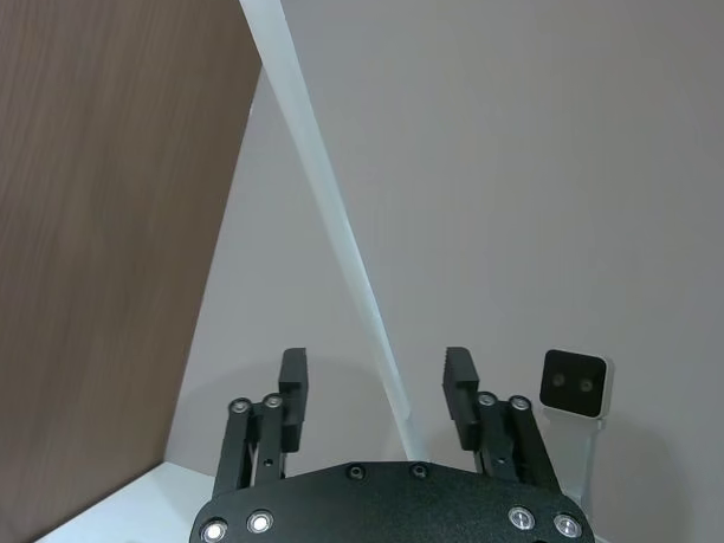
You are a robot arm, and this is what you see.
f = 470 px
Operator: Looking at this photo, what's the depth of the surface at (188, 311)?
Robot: 70.9 centimeters or so.
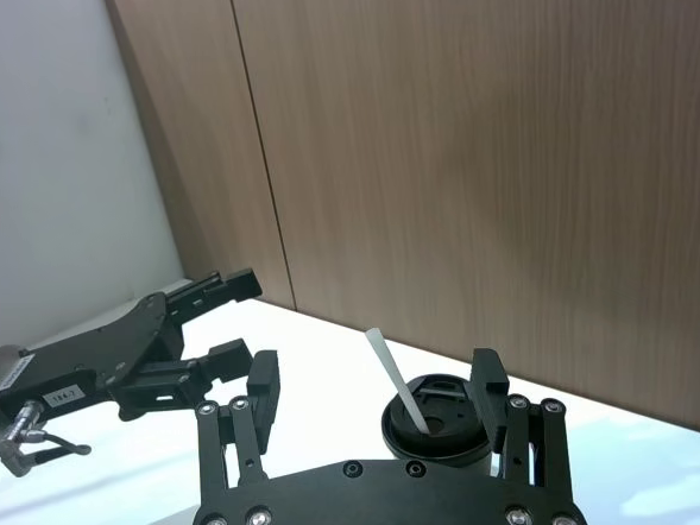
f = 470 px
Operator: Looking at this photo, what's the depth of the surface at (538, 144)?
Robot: 42.8 centimeters or so.
